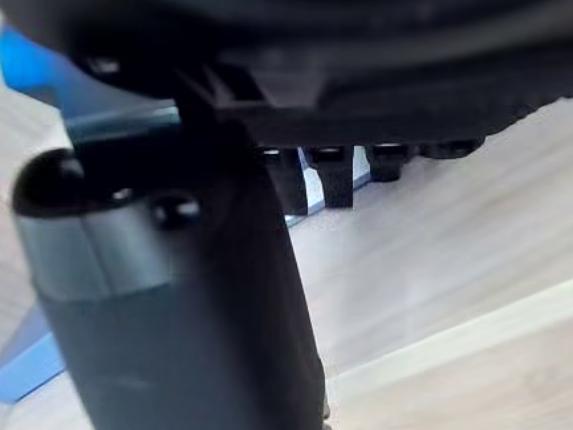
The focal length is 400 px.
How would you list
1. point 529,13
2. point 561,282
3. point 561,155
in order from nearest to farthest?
point 529,13, point 561,282, point 561,155

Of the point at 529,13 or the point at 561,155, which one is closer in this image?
the point at 529,13

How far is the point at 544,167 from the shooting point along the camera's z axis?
0.127 m

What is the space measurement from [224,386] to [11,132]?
0.538m

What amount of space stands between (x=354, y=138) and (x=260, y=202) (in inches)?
0.78

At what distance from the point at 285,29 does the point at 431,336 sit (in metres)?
0.099

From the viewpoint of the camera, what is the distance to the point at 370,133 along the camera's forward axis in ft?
0.217

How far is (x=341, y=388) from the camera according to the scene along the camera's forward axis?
13.2 cm

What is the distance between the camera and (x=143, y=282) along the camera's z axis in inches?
1.94

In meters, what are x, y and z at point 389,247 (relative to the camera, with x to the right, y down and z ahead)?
(0.042, 0.013, 0.158)

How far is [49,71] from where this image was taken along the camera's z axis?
0.186ft

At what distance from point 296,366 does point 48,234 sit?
4.0 centimetres

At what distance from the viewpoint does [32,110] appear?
475 mm

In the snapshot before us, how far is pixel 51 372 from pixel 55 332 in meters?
0.399

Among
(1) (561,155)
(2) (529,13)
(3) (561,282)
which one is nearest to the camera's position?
(2) (529,13)

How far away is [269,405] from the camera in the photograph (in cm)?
6.0

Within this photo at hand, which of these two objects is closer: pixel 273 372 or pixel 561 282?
pixel 273 372

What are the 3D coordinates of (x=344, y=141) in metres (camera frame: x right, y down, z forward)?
(0.010, -0.012, 0.069)

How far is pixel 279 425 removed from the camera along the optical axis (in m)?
0.061

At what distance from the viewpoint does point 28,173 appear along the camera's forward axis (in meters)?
0.058

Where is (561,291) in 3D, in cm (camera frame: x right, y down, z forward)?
(7.4, 2.0, 9.7)

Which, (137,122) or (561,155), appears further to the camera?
(561,155)

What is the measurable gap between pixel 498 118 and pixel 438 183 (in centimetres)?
10.1
